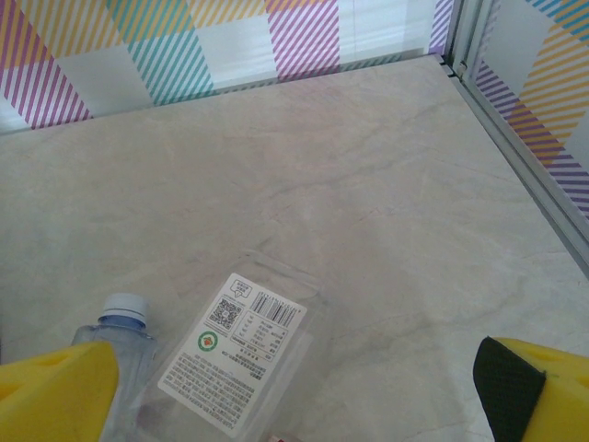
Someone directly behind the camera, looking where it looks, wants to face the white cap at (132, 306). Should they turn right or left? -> left
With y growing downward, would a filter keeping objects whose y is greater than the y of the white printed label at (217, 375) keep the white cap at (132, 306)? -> no
